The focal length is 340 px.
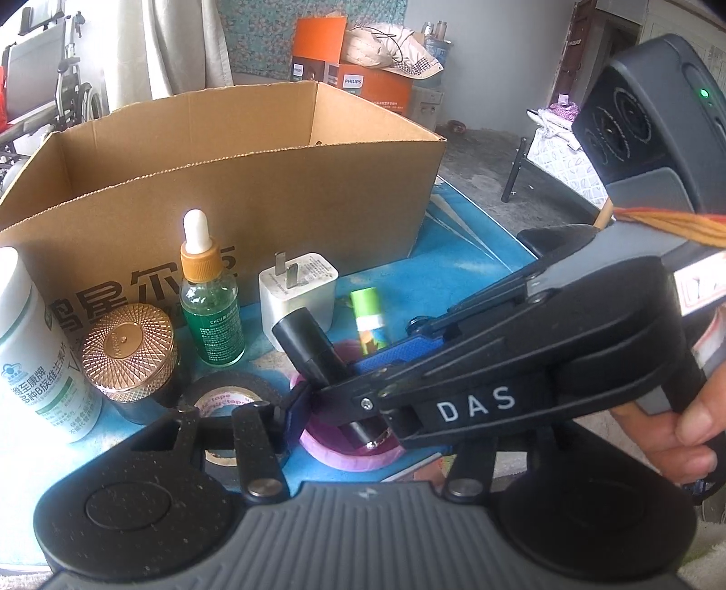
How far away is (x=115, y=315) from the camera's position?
15.4 cm

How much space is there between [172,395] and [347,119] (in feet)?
0.989

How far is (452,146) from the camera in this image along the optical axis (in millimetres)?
2188

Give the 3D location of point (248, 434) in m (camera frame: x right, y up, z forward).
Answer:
(-0.032, -0.034, 0.084)

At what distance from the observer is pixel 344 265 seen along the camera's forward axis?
263 millimetres

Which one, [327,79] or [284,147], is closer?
[284,147]

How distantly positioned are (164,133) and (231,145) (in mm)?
83

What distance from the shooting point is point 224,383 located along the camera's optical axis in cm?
17.8

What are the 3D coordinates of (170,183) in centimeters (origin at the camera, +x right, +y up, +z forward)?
(-9.6, 6.1, 13.9)

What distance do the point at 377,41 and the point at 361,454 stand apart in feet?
5.240

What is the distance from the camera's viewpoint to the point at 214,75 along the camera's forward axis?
104.5 centimetres

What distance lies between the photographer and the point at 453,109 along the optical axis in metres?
2.446

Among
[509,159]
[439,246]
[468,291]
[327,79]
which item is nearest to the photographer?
[468,291]

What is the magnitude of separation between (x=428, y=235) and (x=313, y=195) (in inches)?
7.00

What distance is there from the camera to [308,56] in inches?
49.27

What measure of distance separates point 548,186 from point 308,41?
177.1cm

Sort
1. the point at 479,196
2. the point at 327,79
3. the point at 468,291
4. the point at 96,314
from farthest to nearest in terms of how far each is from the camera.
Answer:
the point at 479,196 > the point at 327,79 > the point at 468,291 > the point at 96,314

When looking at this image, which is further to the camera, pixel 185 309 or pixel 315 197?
pixel 315 197

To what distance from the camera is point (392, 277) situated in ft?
0.942

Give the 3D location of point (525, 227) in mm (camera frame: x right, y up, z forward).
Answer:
(768, 385, 1482)

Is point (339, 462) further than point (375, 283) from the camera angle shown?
No

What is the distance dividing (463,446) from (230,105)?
385 mm

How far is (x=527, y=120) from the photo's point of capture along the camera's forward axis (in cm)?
296.2
